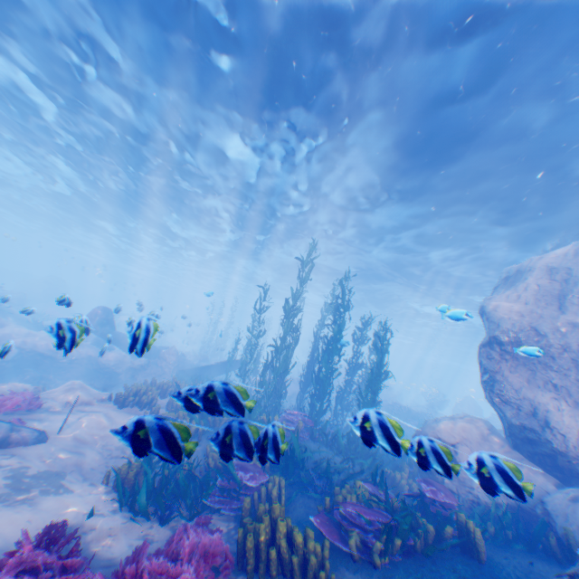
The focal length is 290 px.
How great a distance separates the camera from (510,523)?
261 inches

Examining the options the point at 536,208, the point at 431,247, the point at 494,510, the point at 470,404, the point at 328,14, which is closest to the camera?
the point at 494,510

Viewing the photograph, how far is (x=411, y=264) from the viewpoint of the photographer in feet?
72.5

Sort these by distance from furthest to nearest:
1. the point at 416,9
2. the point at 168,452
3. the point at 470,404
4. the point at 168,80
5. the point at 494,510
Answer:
the point at 470,404 → the point at 168,80 → the point at 416,9 → the point at 494,510 → the point at 168,452

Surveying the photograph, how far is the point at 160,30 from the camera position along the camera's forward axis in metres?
9.71

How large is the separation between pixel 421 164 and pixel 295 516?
1303 centimetres

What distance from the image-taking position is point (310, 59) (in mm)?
9289

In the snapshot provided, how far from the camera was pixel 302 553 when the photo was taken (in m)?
4.60

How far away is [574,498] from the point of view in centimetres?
619

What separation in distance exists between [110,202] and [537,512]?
32.7 meters

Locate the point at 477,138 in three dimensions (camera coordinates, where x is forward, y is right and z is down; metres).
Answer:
(10.40, 6.74, -5.41)

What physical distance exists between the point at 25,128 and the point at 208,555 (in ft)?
82.3

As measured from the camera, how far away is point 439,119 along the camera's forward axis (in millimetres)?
10094

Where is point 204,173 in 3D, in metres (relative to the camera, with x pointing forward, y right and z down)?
(17.56, -5.13, -7.05)

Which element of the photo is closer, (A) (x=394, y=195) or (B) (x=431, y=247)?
(A) (x=394, y=195)

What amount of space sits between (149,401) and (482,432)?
11.2 meters

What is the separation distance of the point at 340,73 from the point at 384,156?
159 inches

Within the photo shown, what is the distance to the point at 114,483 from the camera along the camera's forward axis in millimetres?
6461

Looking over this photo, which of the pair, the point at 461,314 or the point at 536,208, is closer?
the point at 461,314

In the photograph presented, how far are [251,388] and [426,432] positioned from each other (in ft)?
35.9

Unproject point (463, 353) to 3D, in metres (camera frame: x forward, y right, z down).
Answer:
(51.97, 31.26, 11.45)

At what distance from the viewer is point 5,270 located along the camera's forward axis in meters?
49.8

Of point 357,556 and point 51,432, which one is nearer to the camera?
point 357,556
